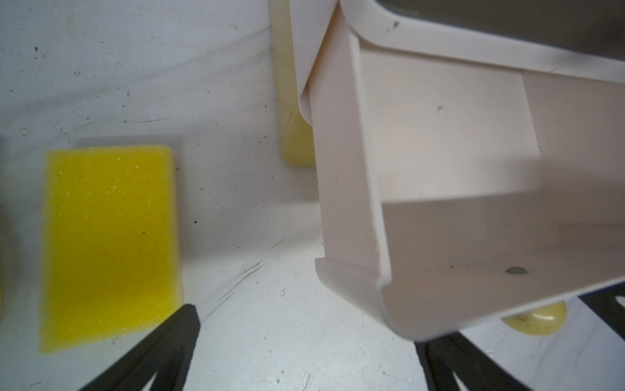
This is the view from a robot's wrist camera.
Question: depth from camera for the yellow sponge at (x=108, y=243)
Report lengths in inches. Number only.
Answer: 5.5

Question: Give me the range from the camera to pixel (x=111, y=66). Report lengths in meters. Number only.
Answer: 0.178

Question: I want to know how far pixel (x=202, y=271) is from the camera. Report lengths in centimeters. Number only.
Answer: 16.9

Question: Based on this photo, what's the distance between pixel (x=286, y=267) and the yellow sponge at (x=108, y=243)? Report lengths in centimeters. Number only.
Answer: 12.2

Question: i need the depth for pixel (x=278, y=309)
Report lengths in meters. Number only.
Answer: 0.179

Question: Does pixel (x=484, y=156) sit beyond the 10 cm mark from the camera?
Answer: yes

